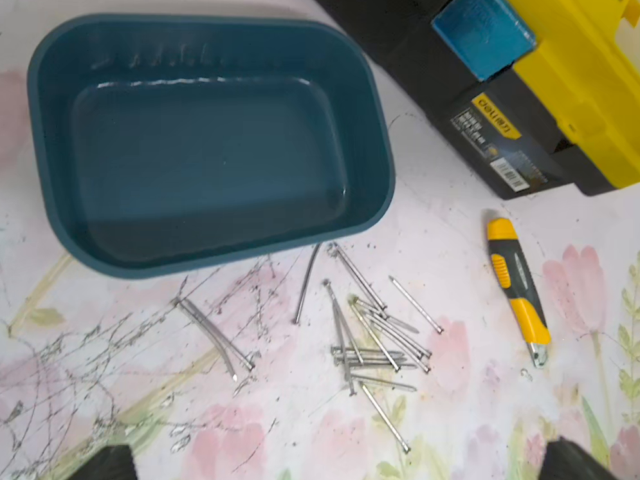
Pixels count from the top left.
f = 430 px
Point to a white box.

no white box in view

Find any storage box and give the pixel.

(209, 42)

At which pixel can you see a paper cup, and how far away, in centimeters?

can't see any paper cup

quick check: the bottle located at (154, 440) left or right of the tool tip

no bottle in view

